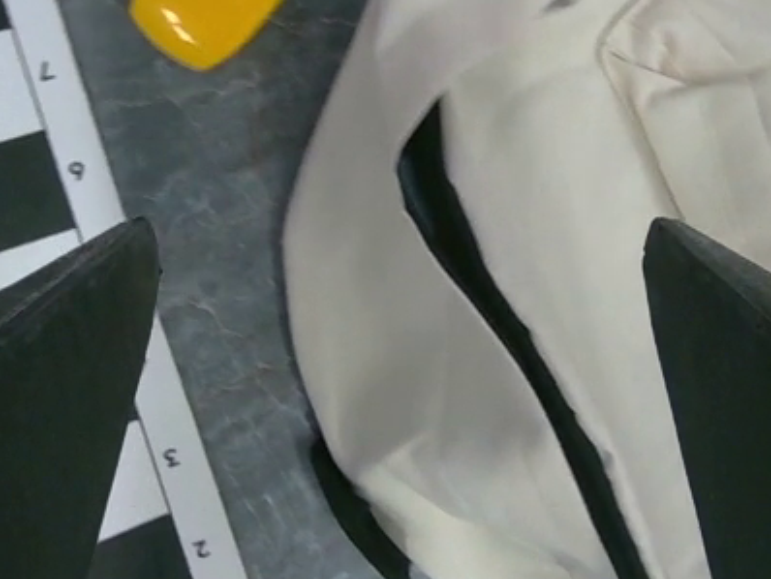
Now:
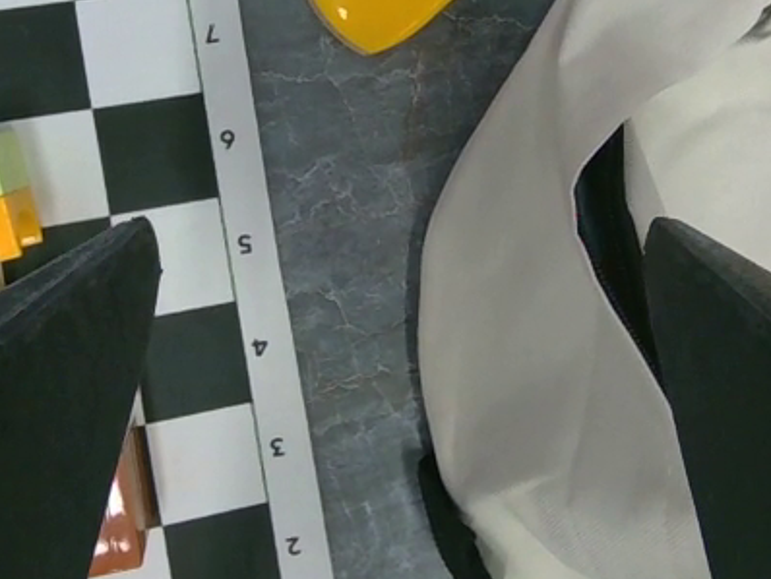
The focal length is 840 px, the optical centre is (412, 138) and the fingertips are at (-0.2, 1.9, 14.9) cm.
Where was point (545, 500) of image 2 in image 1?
[422, 458]
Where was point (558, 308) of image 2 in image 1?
[409, 284]
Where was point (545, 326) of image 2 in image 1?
[401, 302]
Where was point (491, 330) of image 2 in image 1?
[355, 312]
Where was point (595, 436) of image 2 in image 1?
[457, 393]
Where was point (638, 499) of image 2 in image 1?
[500, 440]
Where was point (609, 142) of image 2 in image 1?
[424, 122]
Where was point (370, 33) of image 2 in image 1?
[203, 50]
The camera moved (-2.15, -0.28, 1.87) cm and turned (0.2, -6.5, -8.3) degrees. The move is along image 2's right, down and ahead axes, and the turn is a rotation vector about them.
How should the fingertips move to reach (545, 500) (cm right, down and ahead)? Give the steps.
In image 1: (422, 458)
Lens distortion: small
Corrected for the turn = (422, 458) rotated by (-0.2, 6.5, 8.3) degrees = (471, 468)
Disparity in x = 471 - 545 = -74 px
Pixels from centre = 471 - 412 = 59 px
Depth = (focal length * move right - pixels from centre * move ahead) / disparity = (840 * (-2.15) - 59 * 1.87) / (-74) = (-1806 - 110.33) / (-74) = -1916.33 / (-74) = 25.9 cm
Right of the camera = (x - centre x) * depth / focal length = (545 - 412) * 25.9 / 840 = 4.1 cm
Down from the camera = (y - centre y) * depth / focal length = (500 - 138) * 25.9 / 840 = 11.2 cm
From the fingertips = (right, down, depth) - fingertips = (4.1, 11.2, 25.9) - (-0.2, 1.9, 14.9) = (4.3, 9.3, 11.0) cm
Between the fingers? no
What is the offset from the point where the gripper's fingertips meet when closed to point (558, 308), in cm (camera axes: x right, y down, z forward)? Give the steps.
In image 1: (409, 284)
Lens distortion: small
Corrected for the turn = (409, 284) rotated by (-0.2, 6.5, 8.3) degrees = (483, 293)
Disparity in x = 483 - 558 = -75 px
Pixels from centre = 483 - 412 = 71 px
Depth = (focal length * move right - pixels from centre * move ahead) / disparity = (840 * (-2.15) - 71 * 1.87) / (-75) = (-1806 - 132.77) / (-75) = -1938.77 / (-75) = 25.9 cm
Right of the camera = (x - centre x) * depth / focal length = (558 - 412) * 25.9 / 840 = 4.5 cm
Down from the camera = (y - centre y) * depth / focal length = (308 - 138) * 25.9 / 840 = 5.2 cm
From the fingertips = (right, down, depth) - fingertips = (4.5, 5.2, 25.9) - (-0.2, 1.9, 14.9) = (4.7, 3.3, 11.0) cm
Between the fingers? no
